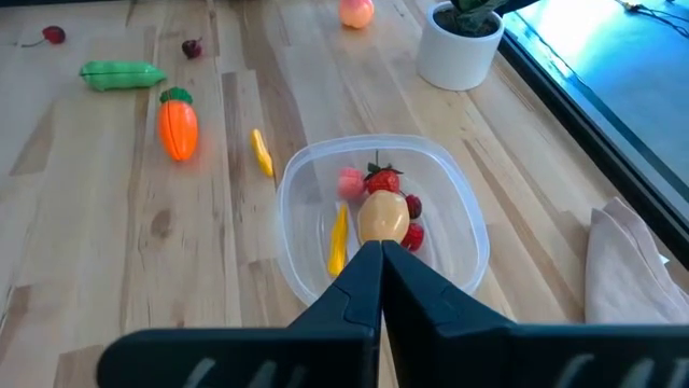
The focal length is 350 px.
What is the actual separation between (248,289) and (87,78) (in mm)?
352

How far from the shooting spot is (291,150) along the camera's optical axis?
15.77 inches

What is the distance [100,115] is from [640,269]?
61.0 centimetres

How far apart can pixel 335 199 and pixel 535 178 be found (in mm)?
240

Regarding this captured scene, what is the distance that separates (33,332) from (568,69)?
0.718 metres

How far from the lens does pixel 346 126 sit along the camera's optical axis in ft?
1.425

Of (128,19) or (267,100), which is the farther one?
(128,19)

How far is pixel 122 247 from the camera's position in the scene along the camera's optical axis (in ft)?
1.080

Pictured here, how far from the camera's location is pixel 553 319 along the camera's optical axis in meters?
0.314

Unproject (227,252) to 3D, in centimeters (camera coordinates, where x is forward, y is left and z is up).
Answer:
(33.3, 11.6, -5.4)

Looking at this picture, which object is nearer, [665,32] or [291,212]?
[291,212]

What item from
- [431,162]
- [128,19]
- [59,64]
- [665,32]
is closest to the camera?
[431,162]

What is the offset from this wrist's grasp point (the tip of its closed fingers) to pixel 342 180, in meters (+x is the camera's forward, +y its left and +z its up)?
(0.226, 0.016, 0.033)

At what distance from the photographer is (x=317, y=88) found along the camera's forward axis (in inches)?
18.57

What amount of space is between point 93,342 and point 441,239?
0.318 metres

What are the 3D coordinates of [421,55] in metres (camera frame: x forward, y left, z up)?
(0.490, -0.102, 0.198)

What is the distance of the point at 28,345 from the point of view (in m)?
0.278

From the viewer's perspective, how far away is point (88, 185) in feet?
1.199

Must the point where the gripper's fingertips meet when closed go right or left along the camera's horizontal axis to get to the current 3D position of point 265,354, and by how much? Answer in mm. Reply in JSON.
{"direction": "left", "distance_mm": 19}

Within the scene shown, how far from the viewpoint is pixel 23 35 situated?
1.671 feet

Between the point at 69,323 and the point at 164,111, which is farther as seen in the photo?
the point at 164,111

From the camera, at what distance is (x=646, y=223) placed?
0.374 metres

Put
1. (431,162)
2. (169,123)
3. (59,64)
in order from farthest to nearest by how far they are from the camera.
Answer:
1. (59,64)
2. (431,162)
3. (169,123)

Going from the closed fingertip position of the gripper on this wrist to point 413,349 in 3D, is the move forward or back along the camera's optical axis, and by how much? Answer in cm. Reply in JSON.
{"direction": "back", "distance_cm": 3.9}

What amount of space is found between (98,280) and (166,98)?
20.3 centimetres

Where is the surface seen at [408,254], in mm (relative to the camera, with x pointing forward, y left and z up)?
(93, -16, -16)

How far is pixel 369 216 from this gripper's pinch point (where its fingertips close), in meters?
0.191
